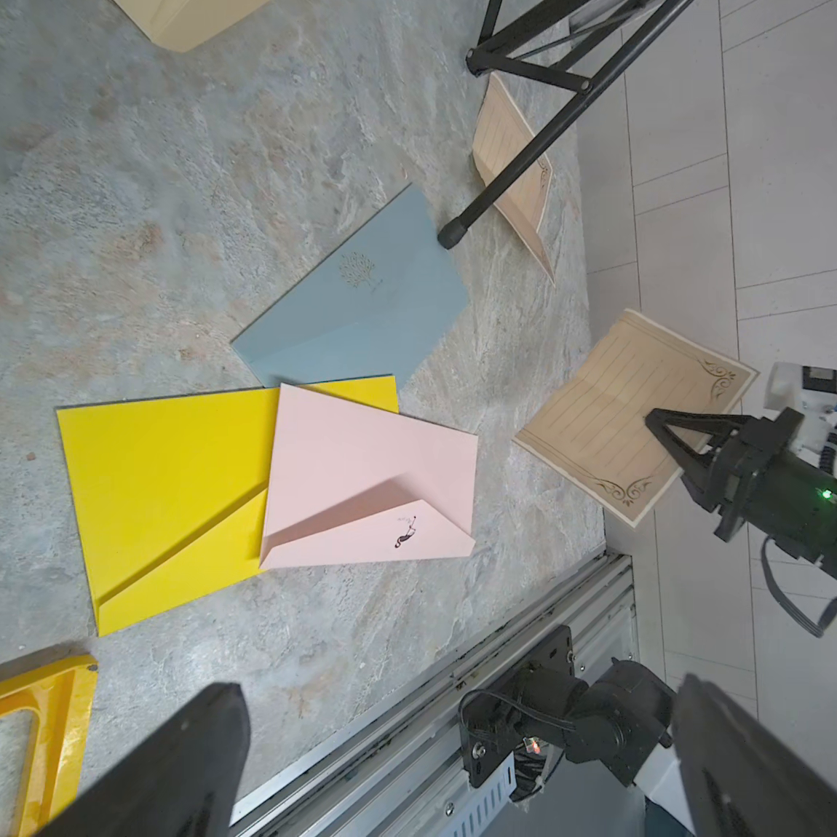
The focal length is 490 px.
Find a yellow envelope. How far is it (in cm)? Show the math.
Position in the image: (165, 462)
Opposite edges: (167, 398), (188, 601)
Apparent size = √((188 − 167)² + (601 − 398)²) = 204 px
Physical size ≈ 10.9 cm
Distance from the camera = focal length × physical size / apparent size = 490 × 10.9 / 204 = 26.2 cm
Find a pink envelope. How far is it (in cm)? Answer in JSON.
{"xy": [369, 496], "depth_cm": 37.1}
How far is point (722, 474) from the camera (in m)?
0.375
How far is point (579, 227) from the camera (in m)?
0.653
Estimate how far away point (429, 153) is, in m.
0.437
